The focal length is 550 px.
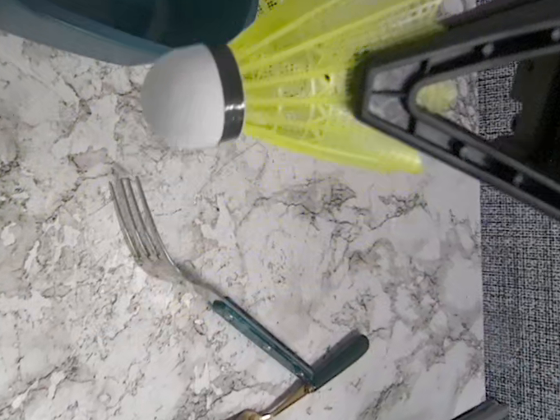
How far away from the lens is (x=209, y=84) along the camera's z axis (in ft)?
0.491

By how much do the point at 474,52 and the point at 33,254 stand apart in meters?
0.200

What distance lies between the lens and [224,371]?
1.168 feet

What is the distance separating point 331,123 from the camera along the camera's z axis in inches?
6.25

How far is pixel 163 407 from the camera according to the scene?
31.7 cm

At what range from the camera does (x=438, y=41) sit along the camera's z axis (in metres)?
0.150

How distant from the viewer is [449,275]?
64.5 cm

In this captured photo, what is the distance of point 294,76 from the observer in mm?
152

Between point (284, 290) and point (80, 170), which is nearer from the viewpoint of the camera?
point (80, 170)

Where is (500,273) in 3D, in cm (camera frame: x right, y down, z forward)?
(27.6, 7.1, 79.2)

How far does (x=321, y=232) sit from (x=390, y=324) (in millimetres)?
135

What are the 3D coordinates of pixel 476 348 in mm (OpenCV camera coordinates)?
(217, 145, 705)

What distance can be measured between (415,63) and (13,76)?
0.182 meters

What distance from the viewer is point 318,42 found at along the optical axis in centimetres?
14.9

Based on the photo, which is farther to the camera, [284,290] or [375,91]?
[284,290]

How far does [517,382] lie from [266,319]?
0.505 m

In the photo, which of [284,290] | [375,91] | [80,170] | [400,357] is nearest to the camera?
[375,91]

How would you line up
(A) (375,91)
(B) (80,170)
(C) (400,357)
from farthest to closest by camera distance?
(C) (400,357) → (B) (80,170) → (A) (375,91)

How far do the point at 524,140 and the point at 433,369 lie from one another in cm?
48.3

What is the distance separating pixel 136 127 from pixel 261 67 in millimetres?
161

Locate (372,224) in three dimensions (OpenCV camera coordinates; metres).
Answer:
(0.076, 0.010, 0.509)

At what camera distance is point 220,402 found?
1.164 ft
